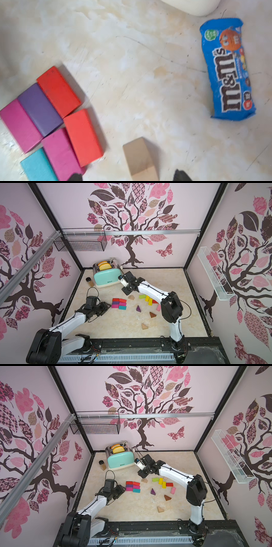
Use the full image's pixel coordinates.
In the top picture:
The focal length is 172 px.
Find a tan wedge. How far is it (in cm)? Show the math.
Pixel: (141, 164)
Endpoints: (128, 168), (154, 160)
Apparent size = sqrt((154 - 128)^2 + (168 - 160)^2) = 27 px
Physical size ≈ 3.2 cm
Depth = focal length * physical size / apparent size = 172 * 3.2 / 27 = 20.4 cm
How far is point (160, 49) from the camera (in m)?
0.25
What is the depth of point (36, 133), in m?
0.21
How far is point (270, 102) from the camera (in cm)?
24.4
